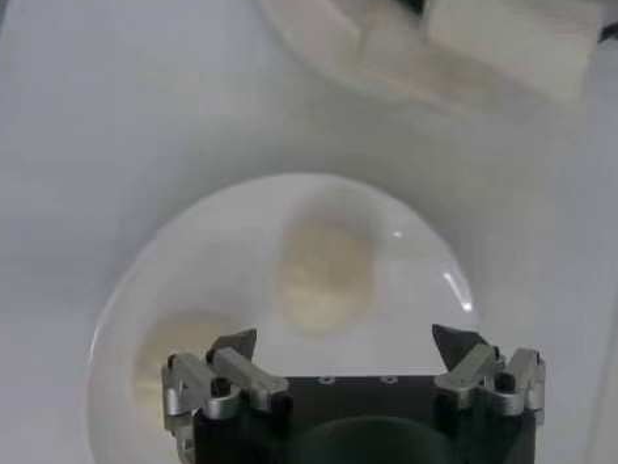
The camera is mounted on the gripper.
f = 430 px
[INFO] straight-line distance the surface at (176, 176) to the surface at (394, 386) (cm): 23.6
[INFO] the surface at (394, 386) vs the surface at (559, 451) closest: surface at (394, 386)
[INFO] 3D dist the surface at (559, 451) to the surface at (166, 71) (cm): 51.1
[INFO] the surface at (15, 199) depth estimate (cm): 30.1
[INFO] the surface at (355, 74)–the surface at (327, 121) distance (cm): 4.8
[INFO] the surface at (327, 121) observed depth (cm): 35.7
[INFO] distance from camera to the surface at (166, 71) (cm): 32.5
